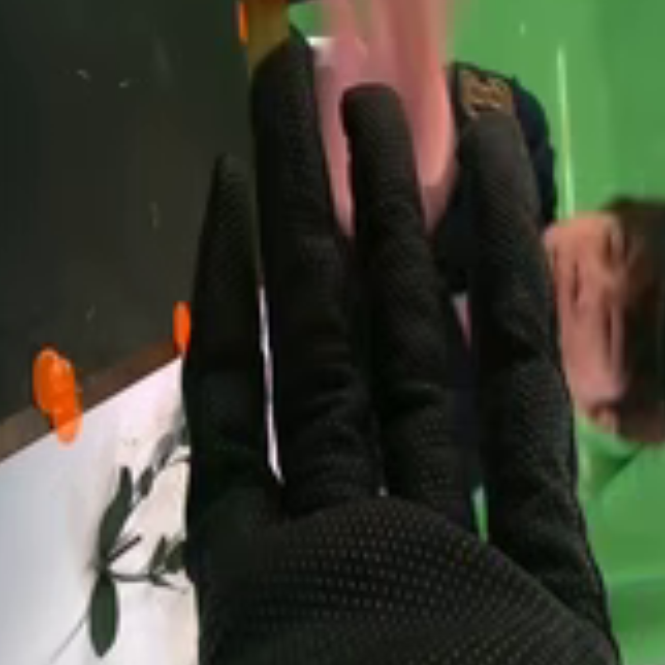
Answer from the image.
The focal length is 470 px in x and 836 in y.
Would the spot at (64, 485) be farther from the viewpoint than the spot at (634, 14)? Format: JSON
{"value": false}
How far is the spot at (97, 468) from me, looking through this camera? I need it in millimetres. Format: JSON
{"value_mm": 193}
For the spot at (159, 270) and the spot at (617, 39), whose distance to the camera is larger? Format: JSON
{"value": "spot at (617, 39)"}
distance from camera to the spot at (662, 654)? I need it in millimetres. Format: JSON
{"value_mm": 1299}
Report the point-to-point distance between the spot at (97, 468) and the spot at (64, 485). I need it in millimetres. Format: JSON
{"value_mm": 16}
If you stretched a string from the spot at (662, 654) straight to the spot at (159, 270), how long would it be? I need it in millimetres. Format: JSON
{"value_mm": 1603}
